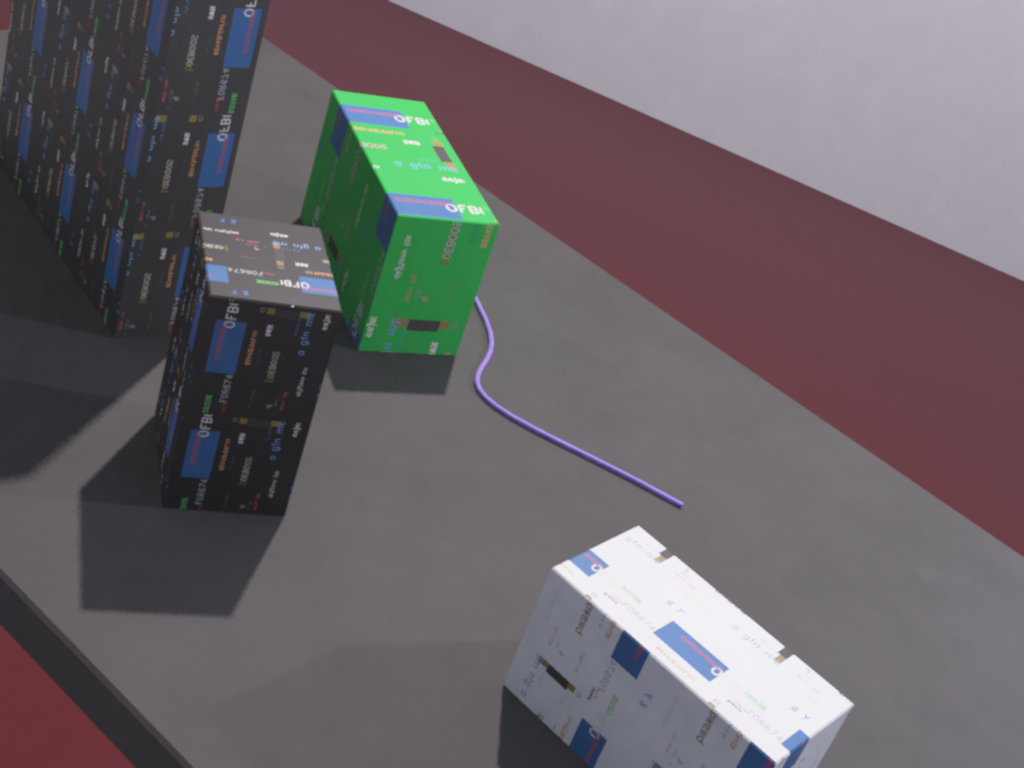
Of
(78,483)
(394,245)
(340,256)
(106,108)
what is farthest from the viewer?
(340,256)

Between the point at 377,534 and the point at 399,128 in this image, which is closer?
the point at 377,534

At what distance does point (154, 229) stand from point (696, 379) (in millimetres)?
385

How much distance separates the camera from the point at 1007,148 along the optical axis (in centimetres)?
366.8

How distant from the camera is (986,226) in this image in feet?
12.365

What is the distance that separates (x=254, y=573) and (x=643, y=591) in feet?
0.629

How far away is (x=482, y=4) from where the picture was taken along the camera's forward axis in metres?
3.983

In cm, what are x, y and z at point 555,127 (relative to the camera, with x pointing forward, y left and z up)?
(369.6, -10.8, 63.7)

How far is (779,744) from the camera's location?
24.57 inches

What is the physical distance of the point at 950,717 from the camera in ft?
2.617

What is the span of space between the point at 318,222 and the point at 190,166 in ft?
0.633

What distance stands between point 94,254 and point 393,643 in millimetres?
306

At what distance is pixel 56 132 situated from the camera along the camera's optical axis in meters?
0.884

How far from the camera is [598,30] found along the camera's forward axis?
390.2 centimetres

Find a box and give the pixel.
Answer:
(397, 224)

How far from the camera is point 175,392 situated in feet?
2.438

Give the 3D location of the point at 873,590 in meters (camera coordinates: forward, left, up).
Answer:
(0.872, -0.212, -0.121)

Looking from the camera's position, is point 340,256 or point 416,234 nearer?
point 416,234
